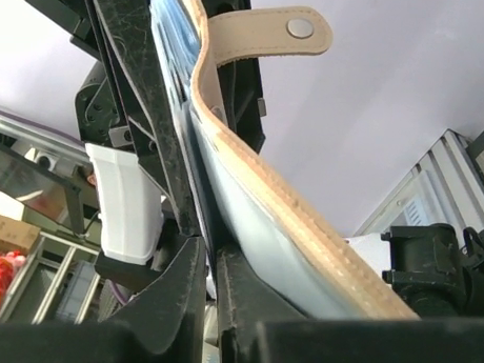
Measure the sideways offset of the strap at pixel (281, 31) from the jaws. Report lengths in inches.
1 in to the right, approximately.

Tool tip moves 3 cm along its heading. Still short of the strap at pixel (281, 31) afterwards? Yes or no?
yes

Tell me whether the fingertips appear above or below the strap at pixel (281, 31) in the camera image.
In the camera image, the fingertips are below the strap at pixel (281, 31).

